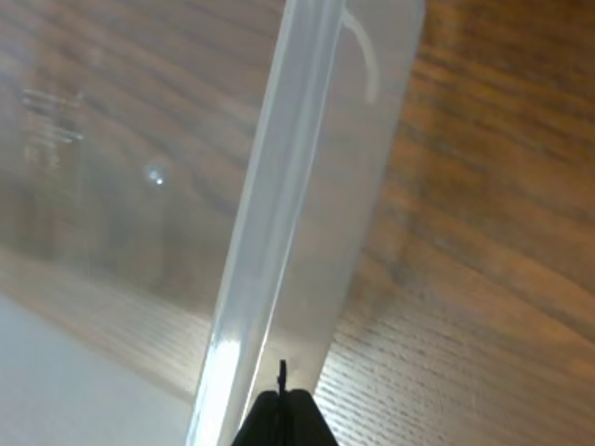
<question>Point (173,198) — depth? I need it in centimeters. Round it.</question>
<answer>23 cm</answer>
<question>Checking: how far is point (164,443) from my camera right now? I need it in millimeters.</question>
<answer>251 mm</answer>
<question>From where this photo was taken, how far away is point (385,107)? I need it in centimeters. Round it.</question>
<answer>20 cm</answer>
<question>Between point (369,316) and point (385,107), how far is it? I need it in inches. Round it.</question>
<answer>3 in</answer>
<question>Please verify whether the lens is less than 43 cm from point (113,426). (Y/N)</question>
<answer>Y</answer>
